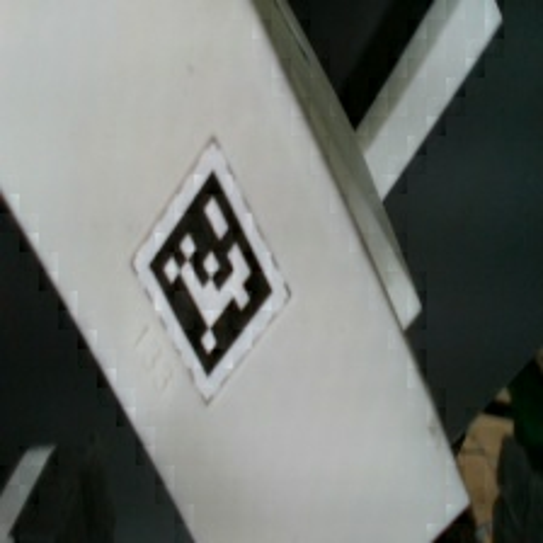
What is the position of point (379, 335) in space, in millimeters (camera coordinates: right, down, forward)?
(22, 8, 82)

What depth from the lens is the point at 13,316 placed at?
0.931 ft

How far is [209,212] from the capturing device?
7.9 cm

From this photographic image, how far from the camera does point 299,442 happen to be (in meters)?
0.09

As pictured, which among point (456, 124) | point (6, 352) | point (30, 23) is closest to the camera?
point (30, 23)

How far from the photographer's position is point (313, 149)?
3.00 inches

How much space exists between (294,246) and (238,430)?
2.8cm

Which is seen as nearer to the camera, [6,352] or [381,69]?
[381,69]

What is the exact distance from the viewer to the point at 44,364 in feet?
0.97

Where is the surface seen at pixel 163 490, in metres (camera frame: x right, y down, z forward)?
(-0.095, 0.107, 0.327)

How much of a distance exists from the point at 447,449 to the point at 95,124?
84mm

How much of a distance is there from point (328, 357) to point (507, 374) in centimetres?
27.5

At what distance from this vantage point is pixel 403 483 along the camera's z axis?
3.44 inches

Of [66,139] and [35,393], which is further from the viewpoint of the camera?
[35,393]

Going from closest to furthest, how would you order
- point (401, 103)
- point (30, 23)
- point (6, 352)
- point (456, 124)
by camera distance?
point (30, 23) < point (401, 103) < point (456, 124) < point (6, 352)

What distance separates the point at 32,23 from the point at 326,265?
0.06m

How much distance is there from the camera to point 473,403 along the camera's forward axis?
30.4cm

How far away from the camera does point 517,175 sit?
25.9 cm

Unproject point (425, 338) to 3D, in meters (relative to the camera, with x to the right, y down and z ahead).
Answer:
(0.113, 0.030, 0.289)

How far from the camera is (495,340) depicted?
0.29m

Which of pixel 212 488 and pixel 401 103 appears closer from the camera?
pixel 212 488

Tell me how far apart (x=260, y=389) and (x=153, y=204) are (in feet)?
0.10
